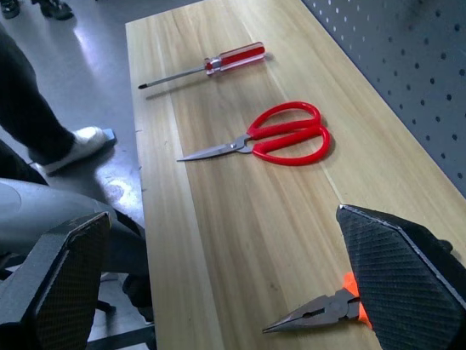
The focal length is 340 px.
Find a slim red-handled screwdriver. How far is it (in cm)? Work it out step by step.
Location: (243, 55)
Opposite edges: (139, 88), (264, 49)
Span in the image = sqrt((264 - 139)**2 + (88 - 49)**2) = 131 px
Real span ~ 18.2 cm
Distance = focal length * real span / span in the image = 340 * 18.2 / 131 = 47.2 cm
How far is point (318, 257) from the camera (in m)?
0.29
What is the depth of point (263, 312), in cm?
27.5
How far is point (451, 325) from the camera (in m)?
0.06
